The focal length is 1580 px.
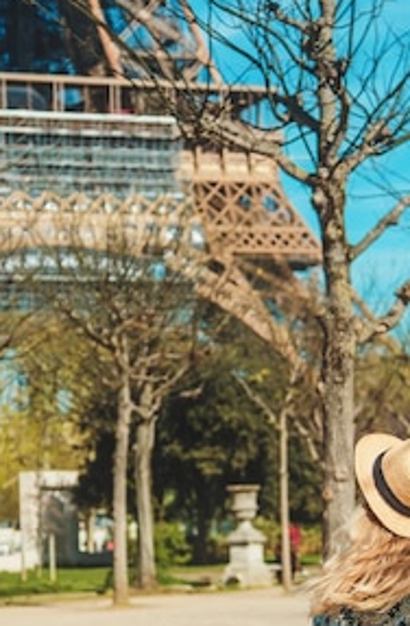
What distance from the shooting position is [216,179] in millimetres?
47343

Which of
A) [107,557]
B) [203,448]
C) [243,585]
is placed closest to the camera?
[243,585]

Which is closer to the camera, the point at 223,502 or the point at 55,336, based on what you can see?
the point at 55,336

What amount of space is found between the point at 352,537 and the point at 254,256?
41258 mm

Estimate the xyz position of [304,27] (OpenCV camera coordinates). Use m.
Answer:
(0.56, -1.60, 9.04)

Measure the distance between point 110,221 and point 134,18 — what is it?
24106 millimetres

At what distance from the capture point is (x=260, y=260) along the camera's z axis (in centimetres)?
4569

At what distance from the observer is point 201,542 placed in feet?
159

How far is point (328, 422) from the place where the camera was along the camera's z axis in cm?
919

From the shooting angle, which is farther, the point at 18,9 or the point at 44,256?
the point at 18,9

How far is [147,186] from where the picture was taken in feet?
171

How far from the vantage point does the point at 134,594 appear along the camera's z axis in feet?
107

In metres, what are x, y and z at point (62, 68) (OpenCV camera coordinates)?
(-5.34, -9.12, 60.50)

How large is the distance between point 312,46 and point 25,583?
31.7 metres

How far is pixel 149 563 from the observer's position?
33.4 meters

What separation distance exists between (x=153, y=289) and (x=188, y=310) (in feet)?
14.7

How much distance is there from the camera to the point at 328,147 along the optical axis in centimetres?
929

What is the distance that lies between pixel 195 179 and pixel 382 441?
42.6 metres

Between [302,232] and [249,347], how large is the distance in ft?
16.3

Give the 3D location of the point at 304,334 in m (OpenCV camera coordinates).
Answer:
(2.36, 0.52, 37.55)

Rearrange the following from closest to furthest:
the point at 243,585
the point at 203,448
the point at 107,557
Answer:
the point at 243,585, the point at 203,448, the point at 107,557

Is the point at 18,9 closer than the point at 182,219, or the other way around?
the point at 182,219

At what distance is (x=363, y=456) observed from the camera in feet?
14.3
